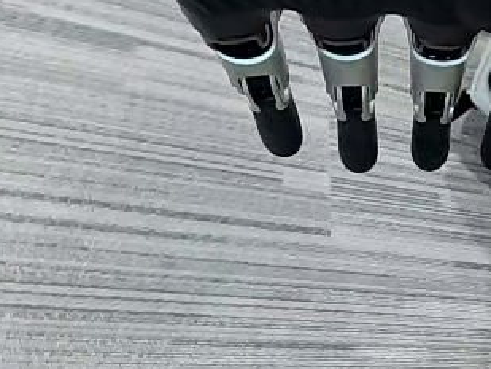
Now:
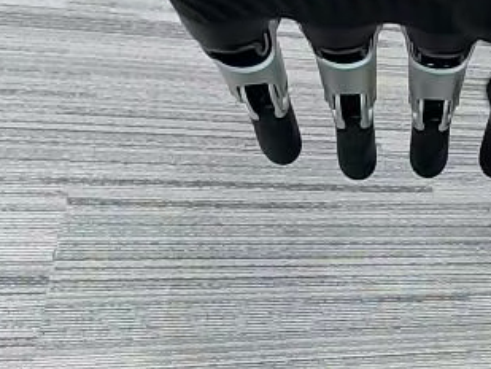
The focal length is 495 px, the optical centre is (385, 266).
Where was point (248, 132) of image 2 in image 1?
[137, 150]
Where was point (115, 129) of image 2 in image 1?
out of view
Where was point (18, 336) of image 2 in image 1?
out of view
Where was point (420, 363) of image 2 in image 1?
out of view
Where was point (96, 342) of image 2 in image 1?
out of view
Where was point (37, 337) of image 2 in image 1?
out of view
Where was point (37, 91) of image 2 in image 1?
out of view
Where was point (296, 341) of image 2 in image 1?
out of view
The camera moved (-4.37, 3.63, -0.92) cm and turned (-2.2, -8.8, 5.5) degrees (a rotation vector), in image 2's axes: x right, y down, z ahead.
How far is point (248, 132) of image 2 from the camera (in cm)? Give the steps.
Same point in image 1: (137, 150)
Lens distortion: small
With the camera's turn undone = (137, 150) rotated by (2.2, 8.8, -5.5) degrees = (214, 157)
Disparity in x = 214 - 248 = -34 px
Pixels from centre = 214 - 385 = -171 px
Depth = (focal length · move right - pixels from centre · move ahead) / disparity = (495 · (-4.37) - (-171) · (-0.92)) / (-34) = (-2163.15 - 157.32) / (-34) = -2320.47 / (-34) = 68.2 cm
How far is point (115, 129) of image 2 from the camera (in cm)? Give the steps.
Same point in image 1: out of view, so can't triangulate
Estimated depth ≈ 64.0 cm
